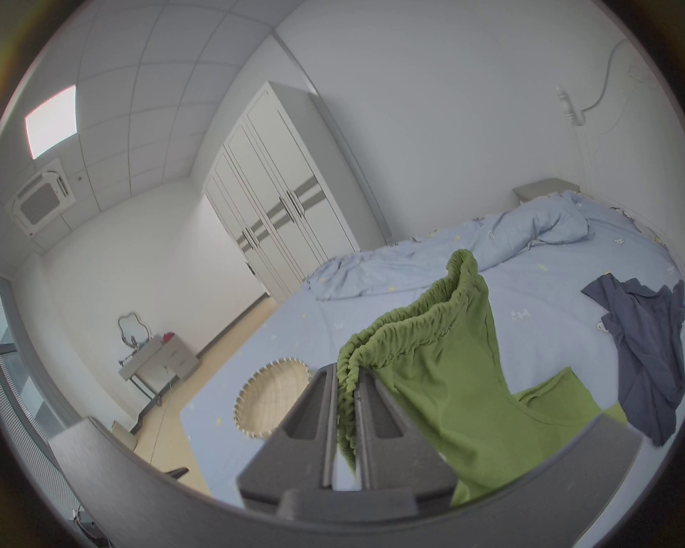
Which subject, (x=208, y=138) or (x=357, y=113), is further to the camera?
(x=208, y=138)

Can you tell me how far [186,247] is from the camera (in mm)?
3095

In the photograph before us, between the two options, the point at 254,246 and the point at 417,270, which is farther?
the point at 254,246

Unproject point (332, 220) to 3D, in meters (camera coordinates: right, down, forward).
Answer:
(-0.071, -0.403, 1.360)

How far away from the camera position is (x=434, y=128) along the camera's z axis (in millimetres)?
1057

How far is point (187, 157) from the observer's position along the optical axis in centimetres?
244.8

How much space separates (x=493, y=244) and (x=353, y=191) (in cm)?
119.5

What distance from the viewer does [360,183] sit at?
156.8 cm

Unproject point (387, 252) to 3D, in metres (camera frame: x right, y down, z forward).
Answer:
(0.259, -0.124, 1.026)

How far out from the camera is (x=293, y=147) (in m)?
1.146

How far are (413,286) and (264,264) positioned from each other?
1895 mm

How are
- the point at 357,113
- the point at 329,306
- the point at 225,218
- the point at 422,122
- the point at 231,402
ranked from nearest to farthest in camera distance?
the point at 231,402 < the point at 329,306 < the point at 422,122 < the point at 357,113 < the point at 225,218

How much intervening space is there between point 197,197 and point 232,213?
2.650 metres

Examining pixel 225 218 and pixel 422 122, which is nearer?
pixel 422 122

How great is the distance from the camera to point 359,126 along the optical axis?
128.7 cm

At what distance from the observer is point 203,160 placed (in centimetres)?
244.9

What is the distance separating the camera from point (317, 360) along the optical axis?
604mm

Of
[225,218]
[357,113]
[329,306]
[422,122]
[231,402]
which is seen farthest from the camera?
[225,218]

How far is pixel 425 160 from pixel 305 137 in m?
0.925

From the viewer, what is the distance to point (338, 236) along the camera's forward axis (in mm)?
1420

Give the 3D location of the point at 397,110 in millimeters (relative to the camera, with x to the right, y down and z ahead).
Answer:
(420, -1248, 1088)

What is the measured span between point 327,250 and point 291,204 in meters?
0.488

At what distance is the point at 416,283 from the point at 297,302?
2.663 feet
